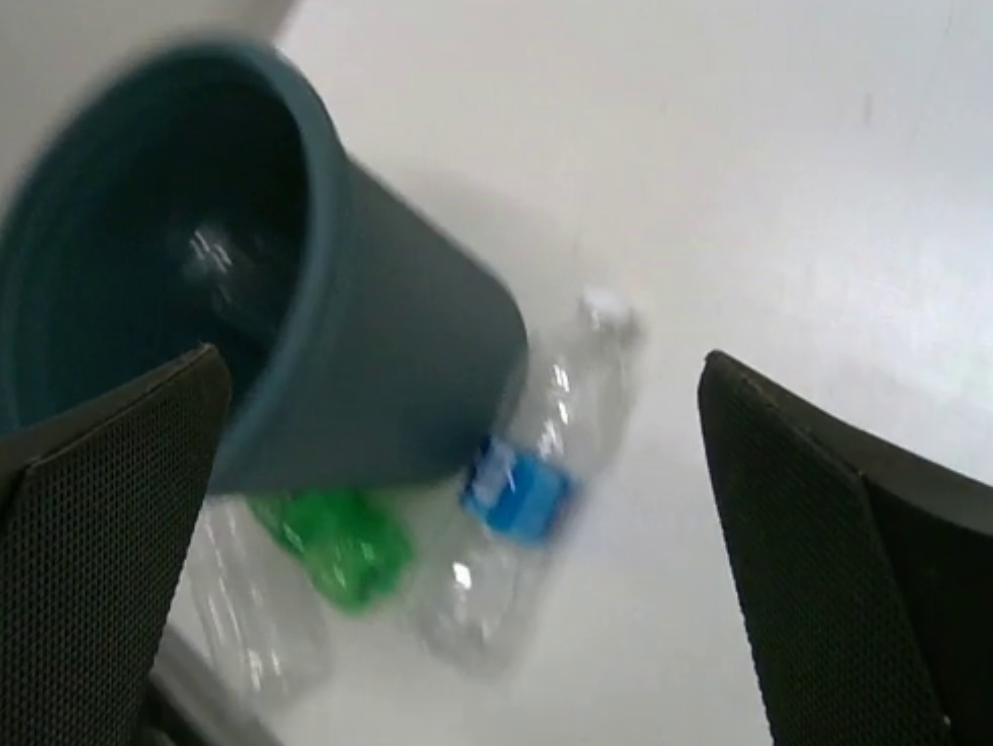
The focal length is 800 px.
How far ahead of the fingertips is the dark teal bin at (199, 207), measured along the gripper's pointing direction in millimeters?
about 242 mm
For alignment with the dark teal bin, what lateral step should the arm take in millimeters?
168 mm to the left
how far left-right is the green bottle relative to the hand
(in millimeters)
82 mm to the left
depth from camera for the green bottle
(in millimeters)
about 490 mm
